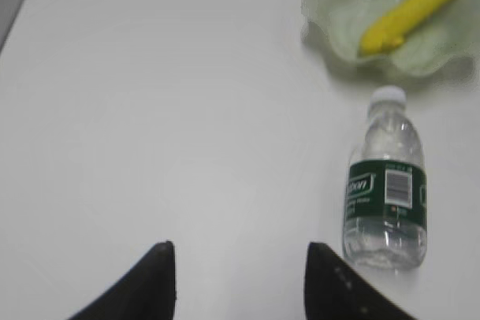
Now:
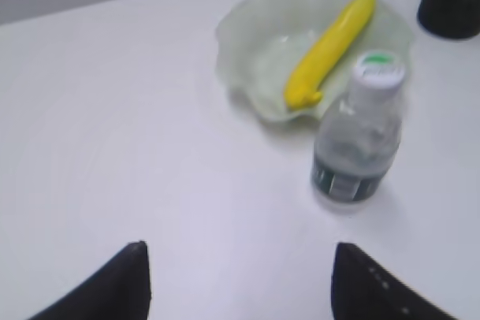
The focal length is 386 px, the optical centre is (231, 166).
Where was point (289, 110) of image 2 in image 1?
[362, 55]
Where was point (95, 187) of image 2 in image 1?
[161, 90]
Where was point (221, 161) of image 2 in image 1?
[283, 93]
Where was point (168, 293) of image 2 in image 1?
[212, 193]
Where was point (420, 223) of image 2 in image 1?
[468, 186]
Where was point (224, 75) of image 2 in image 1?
[306, 9]
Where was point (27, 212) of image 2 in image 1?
[95, 98]
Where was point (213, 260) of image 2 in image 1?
[260, 175]
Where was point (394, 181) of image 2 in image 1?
[450, 144]
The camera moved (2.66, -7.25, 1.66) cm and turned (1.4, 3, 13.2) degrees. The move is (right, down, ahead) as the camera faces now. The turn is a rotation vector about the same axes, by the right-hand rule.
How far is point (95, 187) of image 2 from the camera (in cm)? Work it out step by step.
In image 1: (161, 90)
Lens distortion: small
Corrected for the turn = (161, 90) rotated by (-1.4, -3, -13.2) degrees = (126, 119)
Shift in y = 119 - 187 = -68 px
Pixels from centre = 119 - 166 = -47 px
Depth = (focal length × move down - pixels from centre × move ahead) / shift = (386 × (-7.25) - (-47) × 1.66) / (-68) = (-2798.5 - (-78.02)) / (-68) = -2720.48 / (-68) = 40.0 cm
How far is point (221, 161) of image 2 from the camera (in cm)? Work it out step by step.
In image 1: (283, 93)
Lens distortion: small
Corrected for the turn = (283, 93) rotated by (-1.4, -3, -13.2) degrees = (246, 95)
Shift in y = 95 - 161 = -66 px
Pixels from centre = 95 - 166 = -71 px
Depth = (focal length × move down - pixels from centre × move ahead) / shift = (386 × (-7.25) - (-71) × 1.66) / (-66) = (-2798.5 - (-117.86)) / (-66) = -2680.64 / (-66) = 40.6 cm
